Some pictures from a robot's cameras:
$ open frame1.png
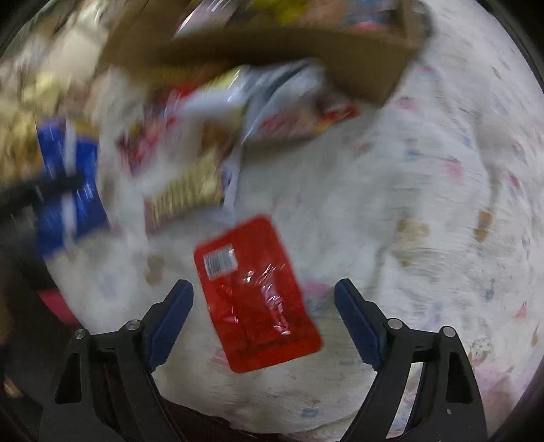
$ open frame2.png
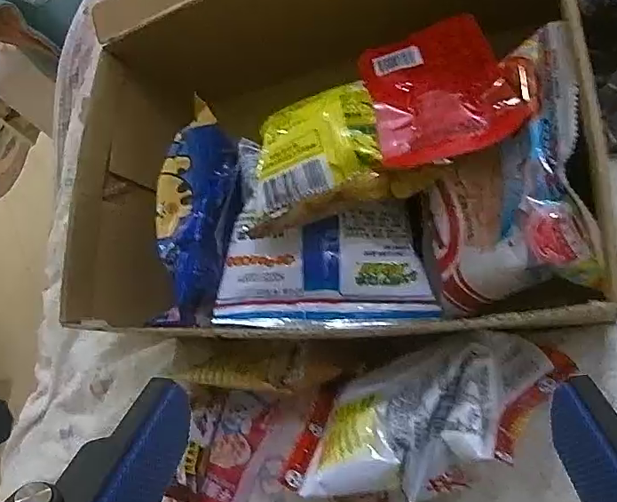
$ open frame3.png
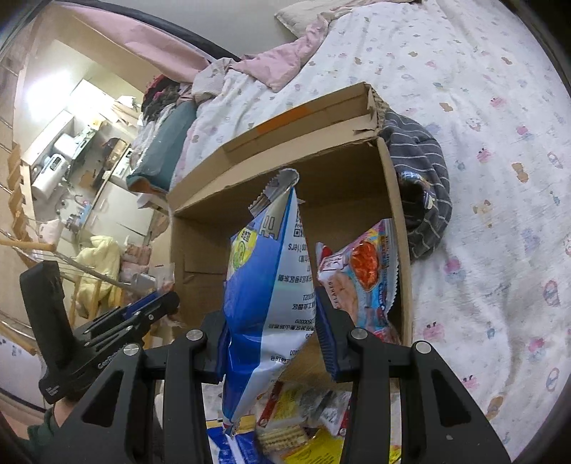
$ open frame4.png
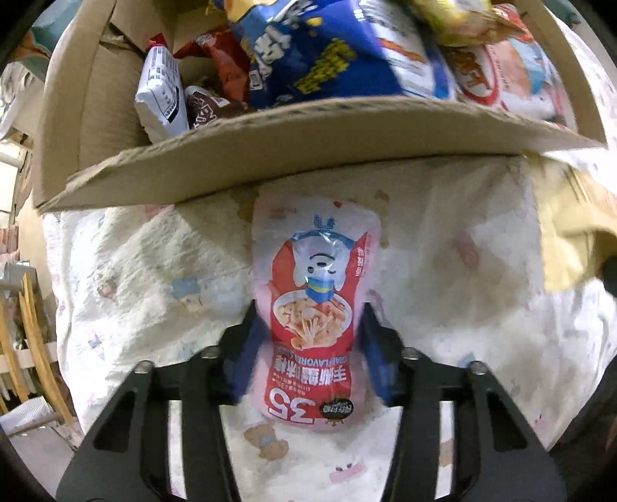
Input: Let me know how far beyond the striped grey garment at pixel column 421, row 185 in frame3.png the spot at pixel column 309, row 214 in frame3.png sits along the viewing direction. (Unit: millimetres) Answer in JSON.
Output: {"estimate_mm": 109}
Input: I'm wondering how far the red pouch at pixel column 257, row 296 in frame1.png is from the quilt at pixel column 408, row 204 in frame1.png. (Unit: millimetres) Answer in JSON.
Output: {"estimate_mm": 114}
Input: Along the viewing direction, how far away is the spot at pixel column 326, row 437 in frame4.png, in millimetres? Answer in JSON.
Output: {"estimate_mm": 97}
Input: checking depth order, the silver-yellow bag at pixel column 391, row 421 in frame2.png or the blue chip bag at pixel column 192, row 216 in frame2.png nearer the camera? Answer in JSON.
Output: {"estimate": "silver-yellow bag"}
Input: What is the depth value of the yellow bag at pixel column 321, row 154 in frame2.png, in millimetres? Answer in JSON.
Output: {"estimate_mm": 228}
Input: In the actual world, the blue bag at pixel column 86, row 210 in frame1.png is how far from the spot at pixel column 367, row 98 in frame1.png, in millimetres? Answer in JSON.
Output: {"estimate_mm": 224}
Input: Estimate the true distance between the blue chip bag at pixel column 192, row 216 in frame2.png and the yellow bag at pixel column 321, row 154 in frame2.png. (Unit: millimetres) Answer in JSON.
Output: {"estimate_mm": 75}
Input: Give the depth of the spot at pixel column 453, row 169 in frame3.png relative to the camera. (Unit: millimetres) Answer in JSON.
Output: {"estimate_mm": 190}
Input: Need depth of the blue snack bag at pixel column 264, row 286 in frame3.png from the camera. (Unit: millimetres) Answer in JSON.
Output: {"estimate_mm": 80}
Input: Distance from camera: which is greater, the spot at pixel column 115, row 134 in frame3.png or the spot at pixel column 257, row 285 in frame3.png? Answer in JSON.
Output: {"estimate": "spot at pixel column 115, row 134 in frame3.png"}
